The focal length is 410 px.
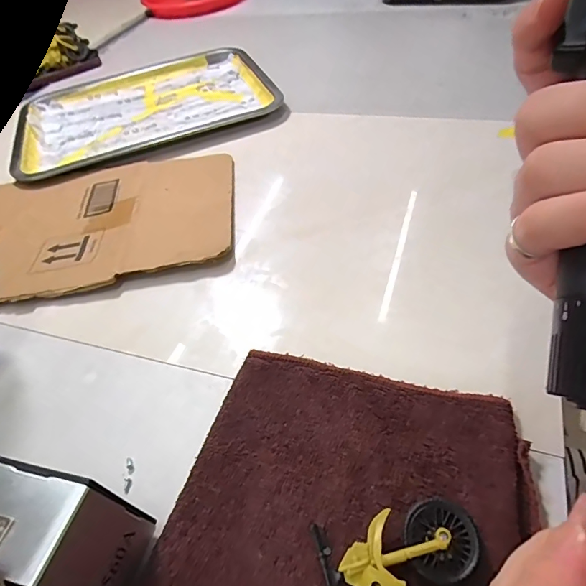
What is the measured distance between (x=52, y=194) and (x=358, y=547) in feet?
1.595

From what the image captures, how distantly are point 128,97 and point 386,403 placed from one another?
62.2cm

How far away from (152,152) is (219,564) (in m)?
0.447

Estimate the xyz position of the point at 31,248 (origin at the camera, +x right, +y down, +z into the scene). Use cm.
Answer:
(-26.3, -4.5, 42.9)

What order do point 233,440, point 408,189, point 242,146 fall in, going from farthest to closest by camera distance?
point 242,146, point 408,189, point 233,440

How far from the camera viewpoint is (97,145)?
552 millimetres

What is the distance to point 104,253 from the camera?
399mm

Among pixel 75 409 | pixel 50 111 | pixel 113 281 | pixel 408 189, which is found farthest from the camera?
pixel 50 111

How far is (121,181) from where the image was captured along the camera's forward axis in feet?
1.579

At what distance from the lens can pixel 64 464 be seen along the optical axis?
271 millimetres

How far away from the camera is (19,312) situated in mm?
377

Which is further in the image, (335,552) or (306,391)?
(306,391)

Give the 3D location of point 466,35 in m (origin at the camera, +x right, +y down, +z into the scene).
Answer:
(0.297, -0.438, 0.701)

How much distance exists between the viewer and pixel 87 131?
1.926 ft

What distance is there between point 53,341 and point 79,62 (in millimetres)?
631

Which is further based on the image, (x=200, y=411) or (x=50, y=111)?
(x=50, y=111)

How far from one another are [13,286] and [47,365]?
0.336 feet

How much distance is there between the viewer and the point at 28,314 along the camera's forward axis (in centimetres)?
37.3

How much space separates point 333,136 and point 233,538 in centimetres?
43.2

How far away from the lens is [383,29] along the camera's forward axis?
30.26 inches

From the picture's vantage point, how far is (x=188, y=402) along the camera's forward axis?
0.292 meters

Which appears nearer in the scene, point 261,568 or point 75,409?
point 261,568

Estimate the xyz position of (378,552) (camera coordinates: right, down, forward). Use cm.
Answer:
(4.2, 12.6, 19.4)
